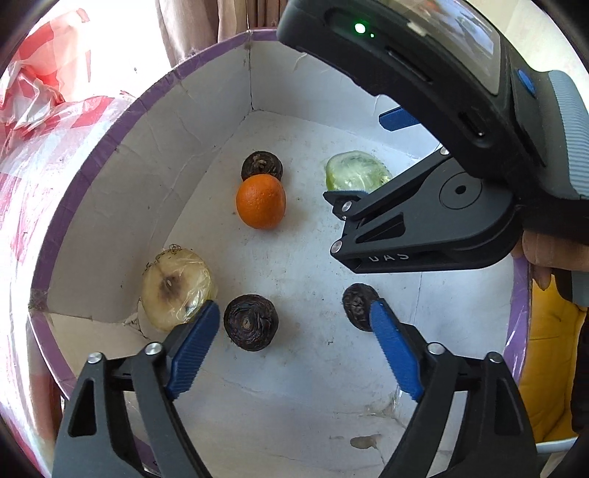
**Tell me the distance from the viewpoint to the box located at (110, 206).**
10.0 cm, roughly.

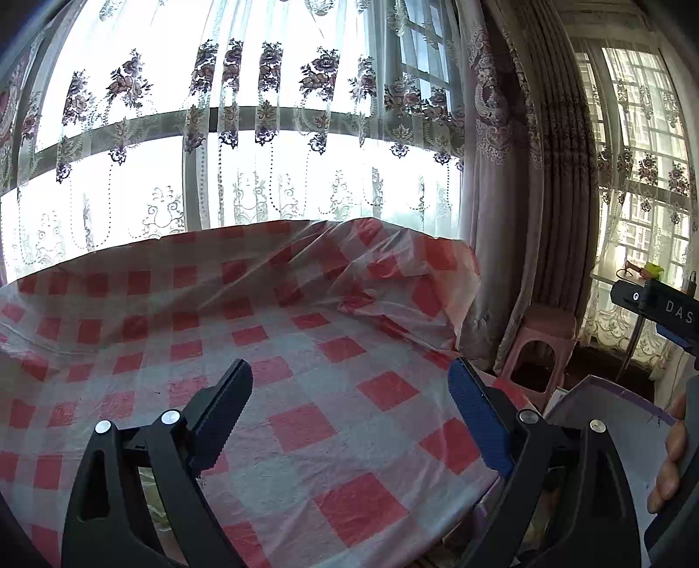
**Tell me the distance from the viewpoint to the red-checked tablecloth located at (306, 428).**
24.8 cm, roughly.

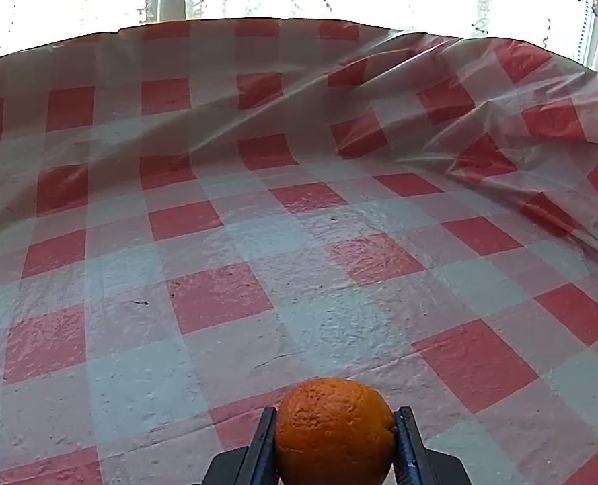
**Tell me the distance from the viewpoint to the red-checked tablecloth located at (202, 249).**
29.8 cm, roughly.

